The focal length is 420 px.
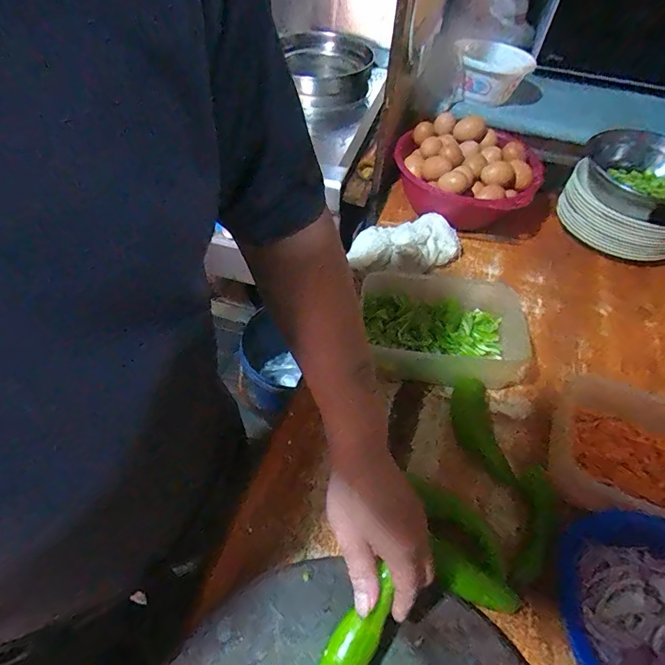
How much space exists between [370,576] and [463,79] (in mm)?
847

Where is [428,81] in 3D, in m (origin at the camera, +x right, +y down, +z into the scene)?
(0.195, -0.509, 0.853)

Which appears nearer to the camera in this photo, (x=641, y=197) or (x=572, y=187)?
(x=641, y=197)

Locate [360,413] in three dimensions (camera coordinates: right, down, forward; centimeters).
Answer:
(2.4, 7.0, 36.1)

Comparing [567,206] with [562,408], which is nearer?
[562,408]

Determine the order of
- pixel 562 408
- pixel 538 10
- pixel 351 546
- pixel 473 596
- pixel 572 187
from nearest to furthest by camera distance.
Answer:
pixel 351 546, pixel 473 596, pixel 562 408, pixel 572 187, pixel 538 10

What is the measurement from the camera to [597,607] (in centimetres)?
41.1

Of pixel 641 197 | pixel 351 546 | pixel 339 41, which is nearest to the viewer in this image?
pixel 351 546

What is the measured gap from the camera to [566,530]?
46.1 centimetres

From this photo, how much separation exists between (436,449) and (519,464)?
0.102m

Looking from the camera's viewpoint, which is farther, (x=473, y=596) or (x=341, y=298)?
(x=473, y=596)

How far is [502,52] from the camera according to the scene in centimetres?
79.8

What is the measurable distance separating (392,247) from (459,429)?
1.045 ft

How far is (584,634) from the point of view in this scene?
400 millimetres

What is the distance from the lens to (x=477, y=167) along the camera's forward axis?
727 mm

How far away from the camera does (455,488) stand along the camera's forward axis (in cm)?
50.1

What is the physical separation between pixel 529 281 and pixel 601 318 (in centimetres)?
12.4

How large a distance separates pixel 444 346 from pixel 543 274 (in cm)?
26.8

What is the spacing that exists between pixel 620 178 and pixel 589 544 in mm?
579

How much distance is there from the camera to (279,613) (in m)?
0.386

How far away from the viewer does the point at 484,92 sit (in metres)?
0.793

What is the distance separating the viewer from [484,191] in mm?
729

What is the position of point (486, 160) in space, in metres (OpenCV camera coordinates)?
(0.275, -0.306, 0.747)
